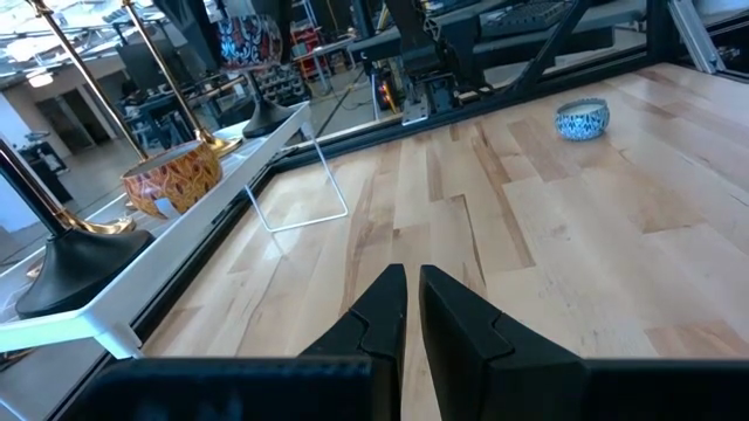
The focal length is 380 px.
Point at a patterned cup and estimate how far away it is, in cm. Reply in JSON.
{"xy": [172, 179], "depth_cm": 24.3}
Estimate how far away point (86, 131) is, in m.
3.74
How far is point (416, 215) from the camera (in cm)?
47.3
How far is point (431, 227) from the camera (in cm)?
43.6
